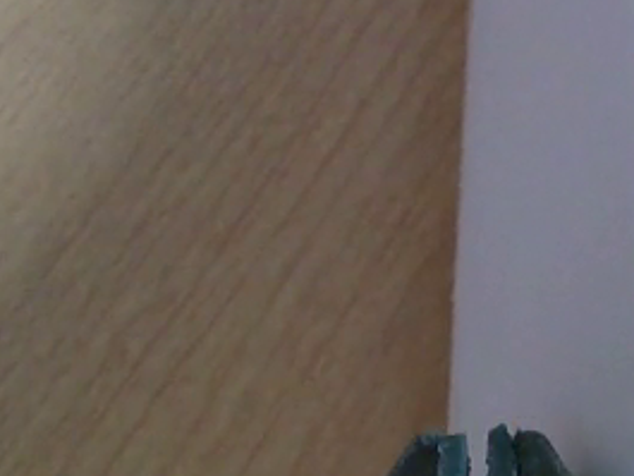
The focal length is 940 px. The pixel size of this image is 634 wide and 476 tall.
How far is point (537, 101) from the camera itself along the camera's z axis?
0.124m

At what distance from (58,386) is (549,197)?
0.079 meters

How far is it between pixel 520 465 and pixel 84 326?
85 mm

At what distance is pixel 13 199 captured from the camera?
0.151 m

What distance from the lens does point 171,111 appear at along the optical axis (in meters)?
0.157

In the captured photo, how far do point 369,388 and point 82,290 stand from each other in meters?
0.047

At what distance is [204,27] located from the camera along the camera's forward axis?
15.9cm

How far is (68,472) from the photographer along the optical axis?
14.7 cm

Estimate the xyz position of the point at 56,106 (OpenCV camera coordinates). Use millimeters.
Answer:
(-40, -21, 153)

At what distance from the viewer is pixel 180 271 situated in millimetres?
153

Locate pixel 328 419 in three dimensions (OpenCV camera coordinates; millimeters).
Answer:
(2, 29, 154)

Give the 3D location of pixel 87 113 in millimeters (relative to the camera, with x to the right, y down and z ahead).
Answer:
(-36, -20, 154)

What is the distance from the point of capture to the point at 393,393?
6.17 inches

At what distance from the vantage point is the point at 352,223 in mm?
159

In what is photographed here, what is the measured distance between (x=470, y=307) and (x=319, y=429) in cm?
3.1

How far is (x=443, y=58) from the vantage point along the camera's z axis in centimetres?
16.7

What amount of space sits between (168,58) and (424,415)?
0.072 meters
